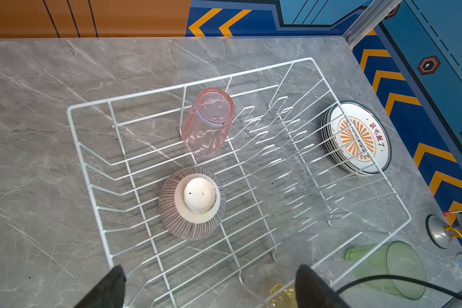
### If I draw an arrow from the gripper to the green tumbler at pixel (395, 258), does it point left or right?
right

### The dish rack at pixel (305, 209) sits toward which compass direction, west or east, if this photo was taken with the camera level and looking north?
east

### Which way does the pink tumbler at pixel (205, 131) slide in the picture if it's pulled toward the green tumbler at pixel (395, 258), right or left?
right

